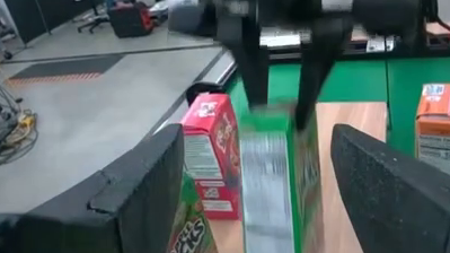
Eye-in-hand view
gripper tip distance to the green cereal box @ (279, 149) = 145 millimetres
the red box @ (208, 121) left/right of gripper = left
TCP to the red box @ (208, 121) along tool axis = 233 millimetres
